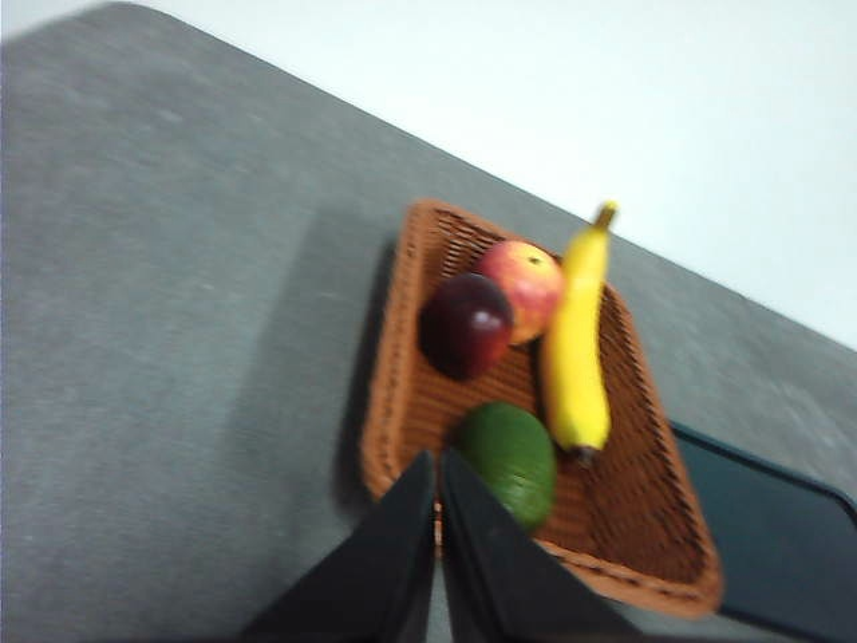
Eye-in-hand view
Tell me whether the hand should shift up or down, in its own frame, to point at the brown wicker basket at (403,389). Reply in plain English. Move the gripper down.
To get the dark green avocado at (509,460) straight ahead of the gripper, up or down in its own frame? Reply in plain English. It's down in the gripper's frame.
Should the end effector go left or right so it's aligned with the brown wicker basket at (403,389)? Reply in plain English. From what I can see, left.
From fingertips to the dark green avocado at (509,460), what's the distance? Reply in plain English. About 183mm straight-line.
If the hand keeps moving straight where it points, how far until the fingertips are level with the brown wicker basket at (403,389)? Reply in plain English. It's 167mm.
